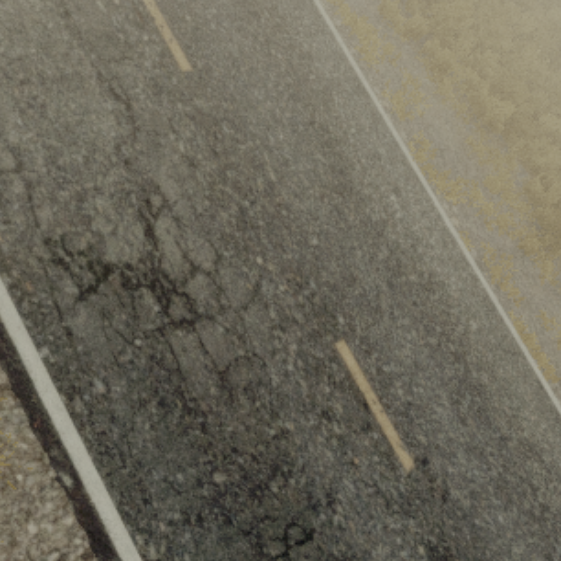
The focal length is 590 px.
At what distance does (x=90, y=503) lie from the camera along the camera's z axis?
16.7ft

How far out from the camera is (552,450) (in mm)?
9387

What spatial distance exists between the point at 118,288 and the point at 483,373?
5.64 metres

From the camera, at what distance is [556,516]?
8768mm

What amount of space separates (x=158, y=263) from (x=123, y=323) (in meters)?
0.88

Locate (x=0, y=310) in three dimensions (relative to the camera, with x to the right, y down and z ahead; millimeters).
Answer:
(-2722, 292, 5300)

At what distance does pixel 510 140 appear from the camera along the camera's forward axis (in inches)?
512

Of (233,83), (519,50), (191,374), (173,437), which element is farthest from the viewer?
(519,50)

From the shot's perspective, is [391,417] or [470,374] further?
[470,374]

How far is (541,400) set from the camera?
9.79 meters

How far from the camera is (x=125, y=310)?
605 centimetres

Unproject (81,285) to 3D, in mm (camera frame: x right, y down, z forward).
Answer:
(-2091, 54, 5875)

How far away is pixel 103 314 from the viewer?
5882 millimetres

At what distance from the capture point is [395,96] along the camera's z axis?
11.0 m

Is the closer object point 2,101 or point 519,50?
point 2,101

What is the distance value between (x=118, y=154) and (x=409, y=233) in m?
4.70

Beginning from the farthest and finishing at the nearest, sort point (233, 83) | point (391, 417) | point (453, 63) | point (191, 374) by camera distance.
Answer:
1. point (453, 63)
2. point (233, 83)
3. point (391, 417)
4. point (191, 374)

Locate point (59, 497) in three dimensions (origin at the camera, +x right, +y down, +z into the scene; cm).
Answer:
(-206, 203, 502)

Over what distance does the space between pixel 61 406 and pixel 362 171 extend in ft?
19.5

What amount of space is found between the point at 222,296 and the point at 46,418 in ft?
8.27

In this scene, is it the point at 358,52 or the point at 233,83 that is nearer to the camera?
the point at 233,83

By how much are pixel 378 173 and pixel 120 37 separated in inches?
171

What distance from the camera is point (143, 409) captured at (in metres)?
5.72
